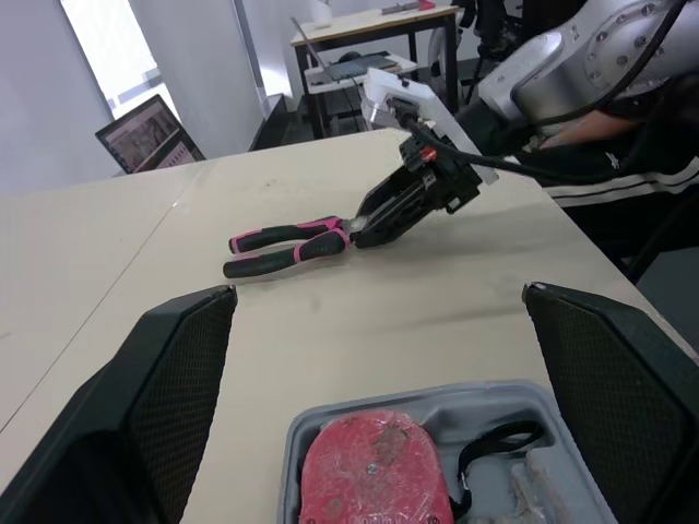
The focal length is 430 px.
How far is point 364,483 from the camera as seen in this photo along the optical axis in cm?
17.7

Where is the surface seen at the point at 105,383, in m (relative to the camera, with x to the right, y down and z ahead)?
(-0.034, 0.017, 0.062)

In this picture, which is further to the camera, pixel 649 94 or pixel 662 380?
pixel 649 94

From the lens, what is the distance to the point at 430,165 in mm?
307

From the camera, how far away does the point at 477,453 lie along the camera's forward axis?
0.188 metres

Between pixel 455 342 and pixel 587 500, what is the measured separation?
109mm

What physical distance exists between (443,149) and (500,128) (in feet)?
0.211

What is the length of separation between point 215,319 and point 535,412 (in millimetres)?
165

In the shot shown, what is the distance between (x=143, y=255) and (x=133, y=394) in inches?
16.00

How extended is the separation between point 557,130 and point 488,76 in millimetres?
63

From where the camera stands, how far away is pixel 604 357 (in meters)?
0.072

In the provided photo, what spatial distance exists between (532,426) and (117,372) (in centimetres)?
18.3

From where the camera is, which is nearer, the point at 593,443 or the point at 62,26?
the point at 593,443

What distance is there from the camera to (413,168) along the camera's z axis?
309 millimetres

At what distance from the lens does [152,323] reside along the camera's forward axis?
0.073 meters

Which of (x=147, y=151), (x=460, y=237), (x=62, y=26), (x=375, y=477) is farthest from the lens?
(x=62, y=26)

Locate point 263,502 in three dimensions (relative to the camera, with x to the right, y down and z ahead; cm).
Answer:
(-3.6, 11.1, 19.7)

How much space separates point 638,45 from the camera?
0.238 meters

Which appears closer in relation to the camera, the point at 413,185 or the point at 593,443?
the point at 593,443

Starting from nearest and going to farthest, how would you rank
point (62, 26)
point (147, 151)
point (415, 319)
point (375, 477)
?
point (375, 477), point (415, 319), point (147, 151), point (62, 26)

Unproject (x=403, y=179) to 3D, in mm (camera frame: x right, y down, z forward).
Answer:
(49, -67, 338)

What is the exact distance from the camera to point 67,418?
0.059 m

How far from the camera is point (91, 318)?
1.150 feet
